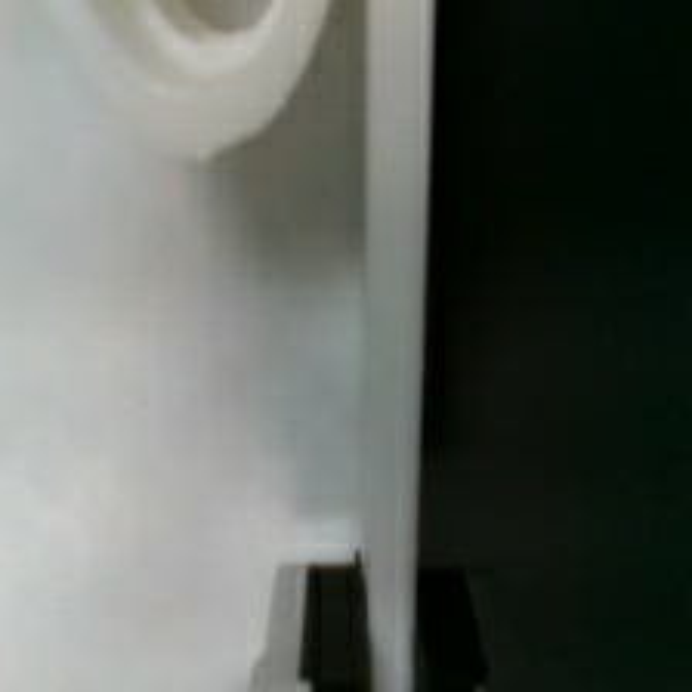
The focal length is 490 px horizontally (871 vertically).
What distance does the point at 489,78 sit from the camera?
0.09 metres

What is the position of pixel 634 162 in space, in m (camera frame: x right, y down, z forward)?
(0.051, -0.018, 0.088)

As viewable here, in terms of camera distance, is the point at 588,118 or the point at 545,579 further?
the point at 545,579

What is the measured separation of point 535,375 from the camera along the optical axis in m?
0.10

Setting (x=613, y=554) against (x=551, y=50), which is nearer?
(x=551, y=50)

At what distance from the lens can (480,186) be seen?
88mm

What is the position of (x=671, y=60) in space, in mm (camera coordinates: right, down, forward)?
(55, -27, 84)

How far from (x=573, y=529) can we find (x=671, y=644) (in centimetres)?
3.2

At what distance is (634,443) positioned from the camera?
0.10 meters

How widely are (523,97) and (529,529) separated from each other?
0.167 feet

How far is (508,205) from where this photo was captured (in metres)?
0.09

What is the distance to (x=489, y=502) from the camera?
0.10 m

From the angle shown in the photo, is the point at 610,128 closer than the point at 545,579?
Yes

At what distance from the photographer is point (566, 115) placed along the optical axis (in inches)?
3.38

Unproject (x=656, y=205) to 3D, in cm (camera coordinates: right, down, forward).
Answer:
(5.6, -1.4, 8.9)

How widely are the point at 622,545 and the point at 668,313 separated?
30 mm

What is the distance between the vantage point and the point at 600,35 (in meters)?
0.08

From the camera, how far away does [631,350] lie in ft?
0.31
